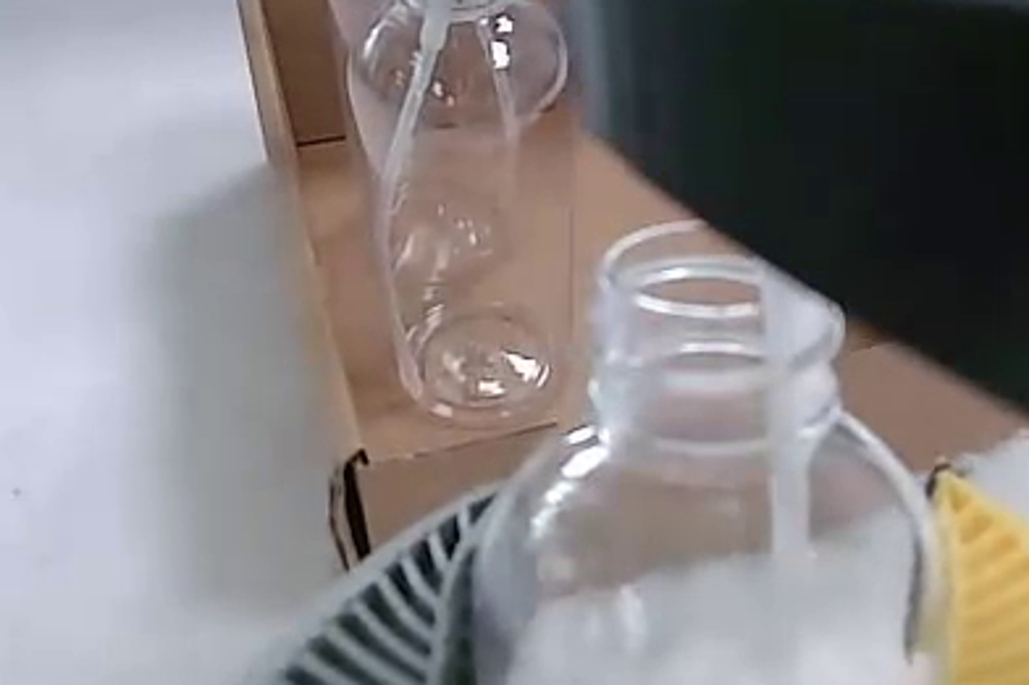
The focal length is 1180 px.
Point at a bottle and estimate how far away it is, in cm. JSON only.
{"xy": [704, 568], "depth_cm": 9.6}
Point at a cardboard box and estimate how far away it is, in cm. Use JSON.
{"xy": [408, 463], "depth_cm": 20.3}
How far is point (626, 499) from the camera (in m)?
0.097
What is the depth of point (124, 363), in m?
0.265
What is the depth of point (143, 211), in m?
0.299
